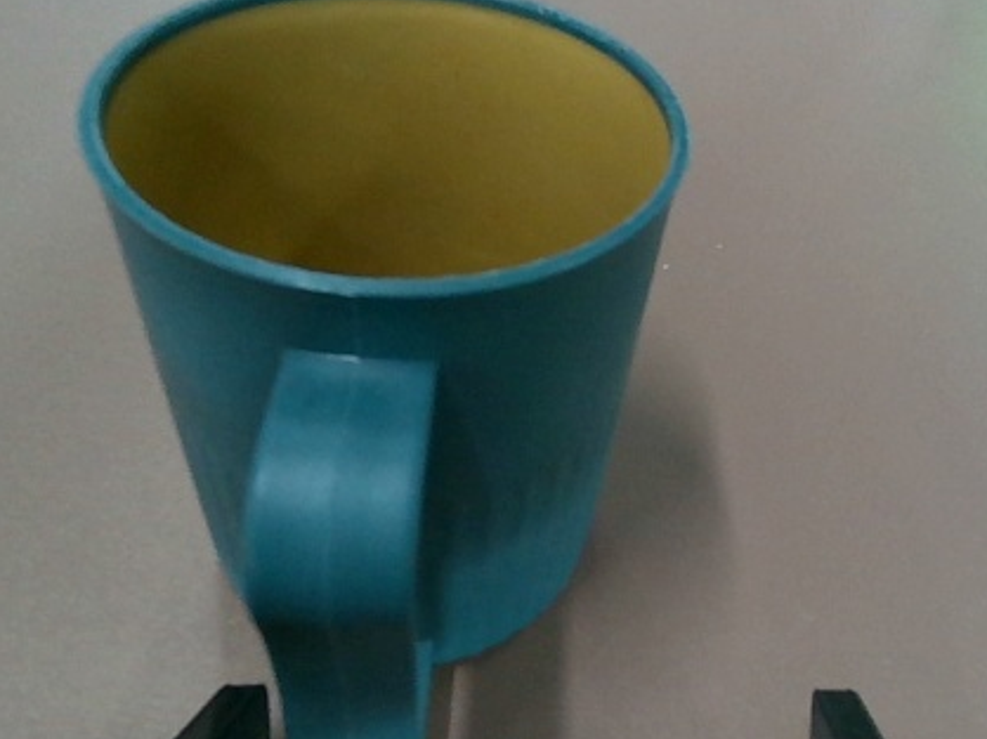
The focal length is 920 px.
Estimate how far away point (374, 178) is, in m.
0.170
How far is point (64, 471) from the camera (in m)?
0.185
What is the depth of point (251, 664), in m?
0.162
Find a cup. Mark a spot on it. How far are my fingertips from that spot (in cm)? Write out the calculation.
Where the fingertips would meet: pixel (545, 705), depth ≈ 16.4 cm
Cup: pixel (388, 194), depth ≈ 17.3 cm
Forward = object depth - fingertip depth = 17.3 - 16.4 = 0.9 cm
Right of the fingertips ≈ -3.0 cm
Down from the fingertips ≈ -9.3 cm
Total distance = √(forward² + right² + down²) = √(0.9² + (-3.0)² + (-9.3)²) = 9.8 cm
